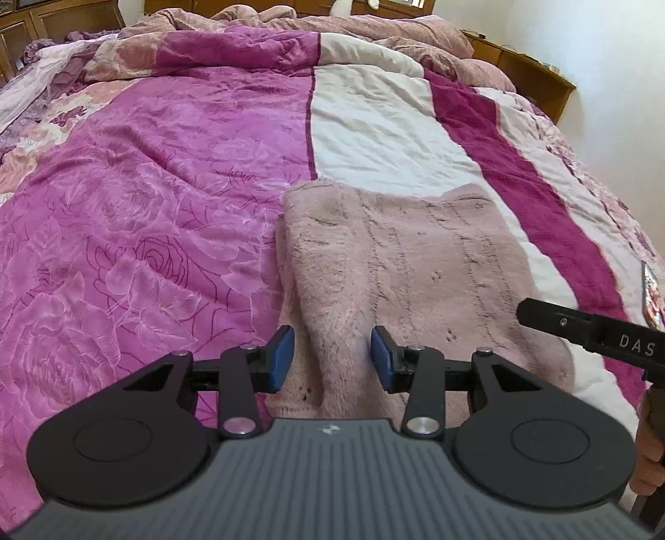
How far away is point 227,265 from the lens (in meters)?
0.236

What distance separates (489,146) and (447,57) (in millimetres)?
418

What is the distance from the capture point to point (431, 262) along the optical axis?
0.221 m

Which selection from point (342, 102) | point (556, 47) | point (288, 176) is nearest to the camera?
point (288, 176)

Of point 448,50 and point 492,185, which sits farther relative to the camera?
point 448,50

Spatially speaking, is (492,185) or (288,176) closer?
(288,176)

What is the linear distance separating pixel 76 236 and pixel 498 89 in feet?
4.066

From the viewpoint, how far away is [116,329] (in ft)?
0.562

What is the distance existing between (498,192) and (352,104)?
0.316 metres

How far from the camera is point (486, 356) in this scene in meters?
0.091

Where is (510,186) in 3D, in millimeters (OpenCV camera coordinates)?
(293, -123, 443)

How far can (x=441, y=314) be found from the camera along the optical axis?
0.637 ft

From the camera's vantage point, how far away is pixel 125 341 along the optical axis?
0.168m

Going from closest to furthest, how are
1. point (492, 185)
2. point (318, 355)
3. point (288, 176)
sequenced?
point (318, 355) < point (288, 176) < point (492, 185)

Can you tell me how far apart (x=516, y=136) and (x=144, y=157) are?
30.77 inches

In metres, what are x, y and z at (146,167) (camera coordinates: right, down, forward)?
(-0.211, -0.106, 0.296)

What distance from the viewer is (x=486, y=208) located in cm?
27.9

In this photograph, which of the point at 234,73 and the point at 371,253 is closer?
the point at 371,253

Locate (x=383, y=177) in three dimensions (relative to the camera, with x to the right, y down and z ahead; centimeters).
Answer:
(6.3, -10.3, 37.4)

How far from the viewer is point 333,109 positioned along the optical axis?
51.3 cm

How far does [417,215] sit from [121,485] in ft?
0.934

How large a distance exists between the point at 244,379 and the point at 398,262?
157 millimetres

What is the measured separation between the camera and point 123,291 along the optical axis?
193mm
